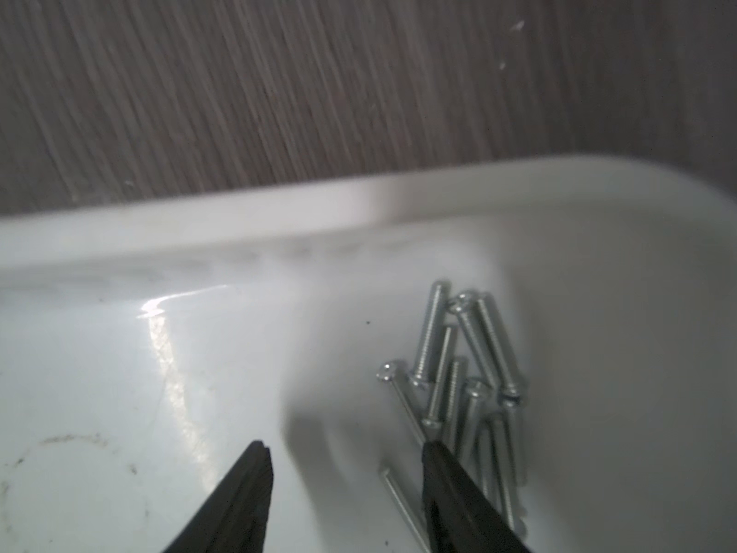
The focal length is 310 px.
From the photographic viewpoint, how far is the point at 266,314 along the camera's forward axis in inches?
3.94

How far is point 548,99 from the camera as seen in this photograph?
0.348 feet

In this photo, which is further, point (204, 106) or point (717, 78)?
point (717, 78)

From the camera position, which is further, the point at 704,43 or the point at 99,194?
the point at 704,43

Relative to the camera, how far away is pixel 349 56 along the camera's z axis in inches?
3.77

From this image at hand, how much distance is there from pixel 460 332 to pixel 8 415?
14.9 centimetres

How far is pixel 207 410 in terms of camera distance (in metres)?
0.101

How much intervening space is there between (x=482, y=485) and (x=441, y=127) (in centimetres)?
12.1

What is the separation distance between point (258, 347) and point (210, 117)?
68 millimetres

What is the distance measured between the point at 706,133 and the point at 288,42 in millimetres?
147

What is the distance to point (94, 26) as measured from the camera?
86 mm

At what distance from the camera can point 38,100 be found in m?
0.086

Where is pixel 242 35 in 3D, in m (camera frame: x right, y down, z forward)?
(-0.038, -0.067, 0.091)

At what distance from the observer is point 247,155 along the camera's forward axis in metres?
0.095

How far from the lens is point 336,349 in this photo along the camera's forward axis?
0.344 ft

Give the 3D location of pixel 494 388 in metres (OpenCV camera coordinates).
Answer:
(0.046, 0.038, 0.114)

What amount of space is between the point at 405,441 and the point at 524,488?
5.1 cm

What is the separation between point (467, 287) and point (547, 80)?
6.9cm

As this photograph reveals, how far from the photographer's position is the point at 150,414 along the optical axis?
0.099 m

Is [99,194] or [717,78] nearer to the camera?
[99,194]

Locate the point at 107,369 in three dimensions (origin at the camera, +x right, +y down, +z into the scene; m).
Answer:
(-0.083, 0.028, 0.095)
